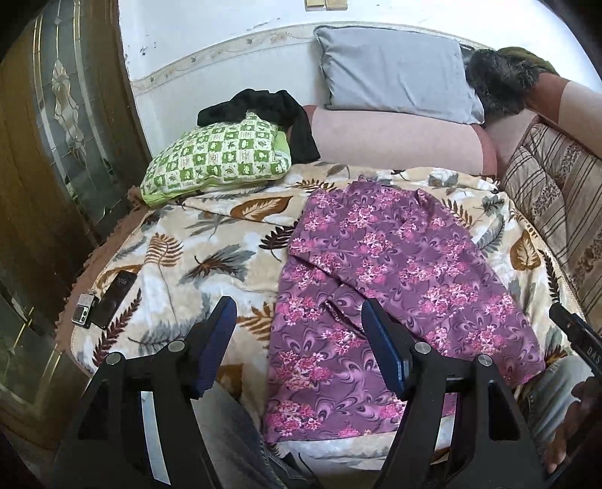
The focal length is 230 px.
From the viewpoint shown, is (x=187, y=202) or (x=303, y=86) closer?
(x=187, y=202)

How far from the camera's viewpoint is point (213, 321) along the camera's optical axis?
0.09m

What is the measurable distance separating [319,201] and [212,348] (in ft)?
1.61

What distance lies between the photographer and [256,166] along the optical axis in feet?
2.07

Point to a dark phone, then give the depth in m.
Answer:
(113, 297), 0.409 m

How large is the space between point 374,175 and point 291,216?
32.3 centimetres

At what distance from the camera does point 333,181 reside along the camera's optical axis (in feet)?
2.27

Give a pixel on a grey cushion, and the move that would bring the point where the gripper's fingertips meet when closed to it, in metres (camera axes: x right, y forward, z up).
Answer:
[395, 75], offset (0.351, 0.481, 0.650)

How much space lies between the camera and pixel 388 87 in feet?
2.10

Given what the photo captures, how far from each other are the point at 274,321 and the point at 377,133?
66.0 centimetres

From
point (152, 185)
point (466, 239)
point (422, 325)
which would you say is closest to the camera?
point (422, 325)

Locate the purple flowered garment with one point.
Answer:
[380,293]

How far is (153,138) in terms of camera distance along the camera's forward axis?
101.0 cm

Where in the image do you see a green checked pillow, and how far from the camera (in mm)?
(218, 158), 616 mm

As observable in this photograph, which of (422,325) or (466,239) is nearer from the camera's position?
(422,325)

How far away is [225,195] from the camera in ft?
2.20

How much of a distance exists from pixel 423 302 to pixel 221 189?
631 millimetres

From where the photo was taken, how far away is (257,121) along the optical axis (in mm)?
677

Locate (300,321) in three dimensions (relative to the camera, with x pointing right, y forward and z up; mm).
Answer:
(4, 339, -113)

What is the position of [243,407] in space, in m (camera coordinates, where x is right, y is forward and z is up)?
(-0.076, 0.260, -0.225)

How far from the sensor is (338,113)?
2.379 ft
